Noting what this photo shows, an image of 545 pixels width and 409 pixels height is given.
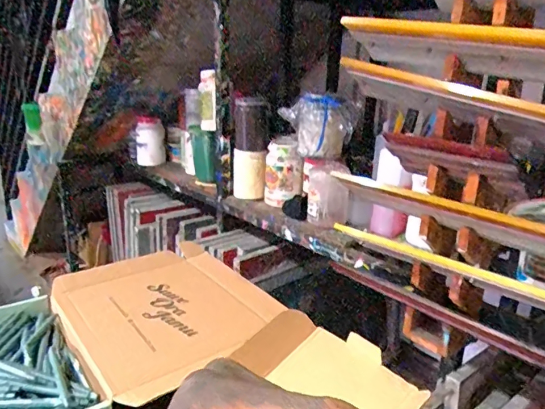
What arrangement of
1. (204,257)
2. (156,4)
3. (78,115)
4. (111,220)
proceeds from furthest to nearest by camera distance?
(111,220) → (78,115) → (156,4) → (204,257)

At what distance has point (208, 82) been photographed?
3.831ft

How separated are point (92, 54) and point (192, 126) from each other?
1.029ft

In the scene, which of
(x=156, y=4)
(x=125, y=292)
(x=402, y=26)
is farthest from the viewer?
(x=156, y=4)

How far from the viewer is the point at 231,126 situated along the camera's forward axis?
1.152 m

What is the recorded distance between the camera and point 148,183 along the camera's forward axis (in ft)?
5.066

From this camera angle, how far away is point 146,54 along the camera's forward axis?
1230mm

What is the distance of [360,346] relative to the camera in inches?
22.03

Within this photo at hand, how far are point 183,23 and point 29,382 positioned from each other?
95.3 centimetres

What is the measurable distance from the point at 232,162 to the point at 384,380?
2.540 ft

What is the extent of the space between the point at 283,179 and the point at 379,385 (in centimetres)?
66.3

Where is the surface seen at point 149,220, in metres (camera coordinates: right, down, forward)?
(-0.370, 0.047, 1.360)

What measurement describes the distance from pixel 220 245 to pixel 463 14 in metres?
0.785

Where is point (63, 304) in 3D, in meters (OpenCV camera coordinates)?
(-0.338, 0.162, 0.735)

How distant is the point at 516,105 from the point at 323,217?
48.3cm

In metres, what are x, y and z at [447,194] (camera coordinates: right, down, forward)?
(0.251, -0.014, 0.651)

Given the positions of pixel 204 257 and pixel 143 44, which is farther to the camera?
pixel 143 44

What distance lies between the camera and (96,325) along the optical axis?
753mm

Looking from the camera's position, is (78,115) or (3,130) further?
(3,130)

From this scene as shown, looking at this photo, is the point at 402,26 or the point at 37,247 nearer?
the point at 402,26

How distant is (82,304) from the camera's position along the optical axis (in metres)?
0.746

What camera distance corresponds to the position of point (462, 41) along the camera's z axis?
58.0 cm

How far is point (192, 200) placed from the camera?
1337 millimetres
